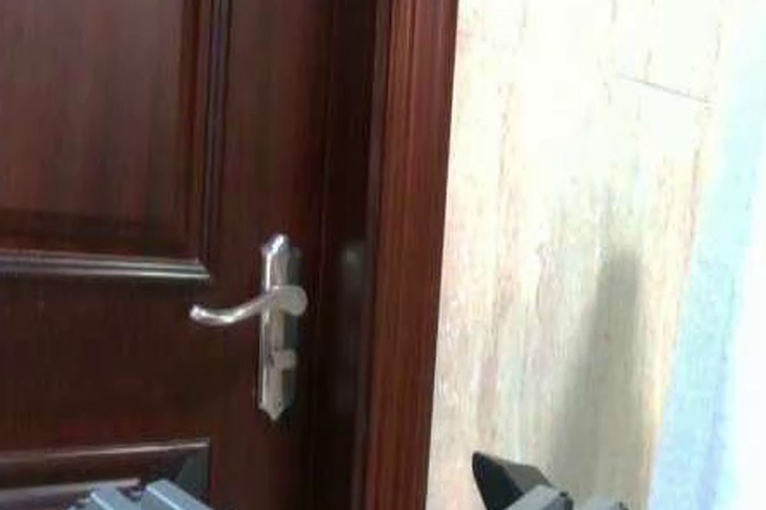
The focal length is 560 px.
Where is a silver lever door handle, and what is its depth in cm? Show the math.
Pixel: (280, 299)
Endpoints: (189, 314), (307, 299)
Size in the image = √((307 - 189)² + (314 - 299)²) = 119 px
Real size ≈ 11.8 cm
Distance = focal length × real size / size in the image = 560 × 11.8 / 119 = 55.5 cm
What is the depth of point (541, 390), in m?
0.63
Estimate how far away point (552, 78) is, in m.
0.62
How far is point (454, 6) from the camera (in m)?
0.53
